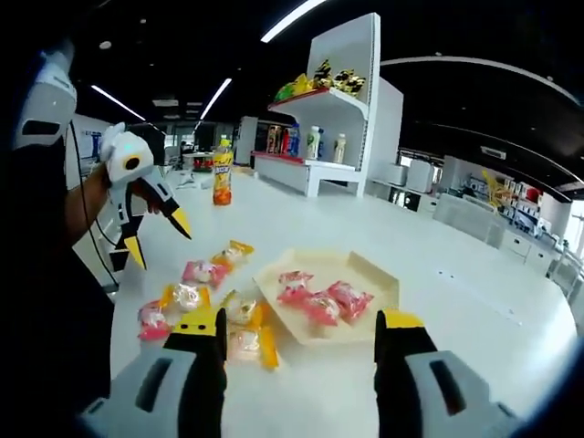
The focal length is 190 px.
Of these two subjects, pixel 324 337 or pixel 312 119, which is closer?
pixel 324 337

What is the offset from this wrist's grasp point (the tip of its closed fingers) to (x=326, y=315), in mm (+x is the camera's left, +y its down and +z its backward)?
(-17, 50, -63)

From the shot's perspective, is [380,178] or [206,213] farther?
[380,178]

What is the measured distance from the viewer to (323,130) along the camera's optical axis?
108.9cm

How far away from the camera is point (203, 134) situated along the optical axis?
483.8 centimetres

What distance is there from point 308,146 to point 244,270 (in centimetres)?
77.2

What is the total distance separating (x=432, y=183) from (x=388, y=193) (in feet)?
2.408

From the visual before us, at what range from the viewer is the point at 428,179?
1.940m

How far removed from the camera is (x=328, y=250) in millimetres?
341

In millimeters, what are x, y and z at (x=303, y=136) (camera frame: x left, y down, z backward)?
(-17, -485, -1050)

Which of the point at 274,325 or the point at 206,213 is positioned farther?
the point at 206,213

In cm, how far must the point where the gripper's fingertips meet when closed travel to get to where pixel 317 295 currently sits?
10.3

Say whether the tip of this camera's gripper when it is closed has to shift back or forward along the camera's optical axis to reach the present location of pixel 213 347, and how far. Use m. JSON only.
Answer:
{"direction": "back", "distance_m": 0.069}

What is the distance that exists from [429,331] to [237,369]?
0.251 metres

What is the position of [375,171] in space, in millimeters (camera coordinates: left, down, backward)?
(-1137, -735, -2705)

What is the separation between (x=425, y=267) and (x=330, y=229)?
273 mm

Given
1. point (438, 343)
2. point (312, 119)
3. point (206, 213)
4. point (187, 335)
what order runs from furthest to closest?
point (312, 119), point (206, 213), point (438, 343), point (187, 335)

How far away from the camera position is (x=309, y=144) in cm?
90.6

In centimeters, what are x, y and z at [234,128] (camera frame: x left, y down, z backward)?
(207.0, -288.3, -533.9)

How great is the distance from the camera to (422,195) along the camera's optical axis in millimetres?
1930

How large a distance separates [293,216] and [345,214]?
0.203 metres

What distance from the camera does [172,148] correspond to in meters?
4.183

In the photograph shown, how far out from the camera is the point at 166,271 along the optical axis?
9.80 inches

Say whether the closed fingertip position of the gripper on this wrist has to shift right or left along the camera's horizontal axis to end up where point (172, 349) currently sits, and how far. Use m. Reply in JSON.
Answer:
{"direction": "left", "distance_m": 0.061}

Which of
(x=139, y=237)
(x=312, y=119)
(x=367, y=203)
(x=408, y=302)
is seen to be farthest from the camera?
(x=312, y=119)

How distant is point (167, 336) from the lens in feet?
0.462

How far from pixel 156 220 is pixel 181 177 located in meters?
0.719
